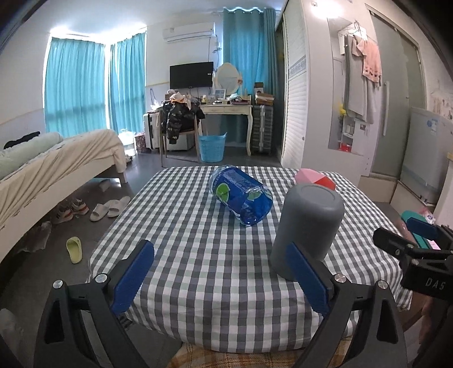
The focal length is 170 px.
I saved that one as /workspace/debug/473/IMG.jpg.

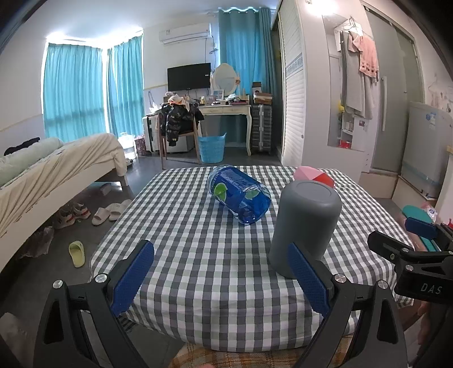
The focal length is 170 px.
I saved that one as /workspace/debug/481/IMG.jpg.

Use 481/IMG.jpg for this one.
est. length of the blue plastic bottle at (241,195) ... 12.1 centimeters
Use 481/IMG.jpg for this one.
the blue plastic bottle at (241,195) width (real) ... 6.3 centimeters
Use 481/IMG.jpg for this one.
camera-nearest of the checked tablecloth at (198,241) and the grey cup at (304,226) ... the grey cup
